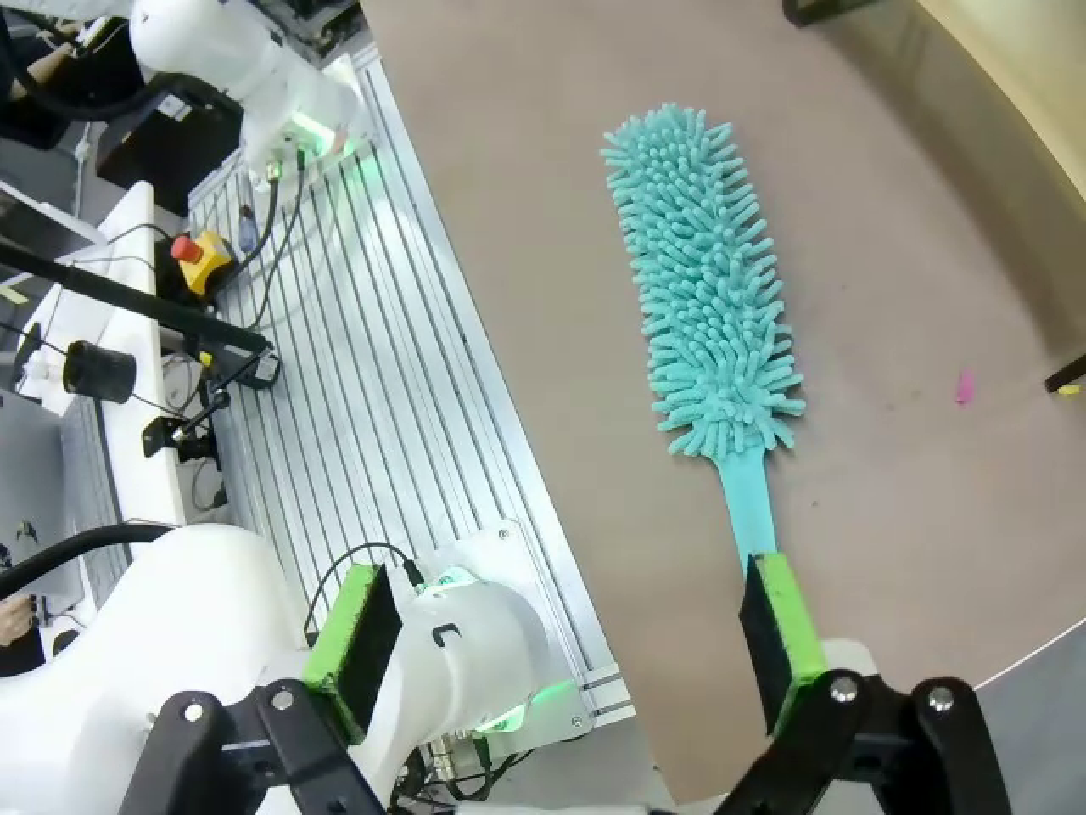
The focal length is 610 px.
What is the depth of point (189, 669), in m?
0.282
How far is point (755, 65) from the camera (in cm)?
47.7
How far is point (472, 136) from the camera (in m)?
0.578
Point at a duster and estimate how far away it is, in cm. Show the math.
Pixel: (705, 281)
Edge pixels: (648, 348), (781, 320)
Apparent size = sqrt((781 - 648)^2 + (348 - 320)^2) = 136 px
True size ≈ 10.3 cm
Distance from the camera = focal length * true size / apparent size = 610 * 10.3 / 136 = 46.2 cm
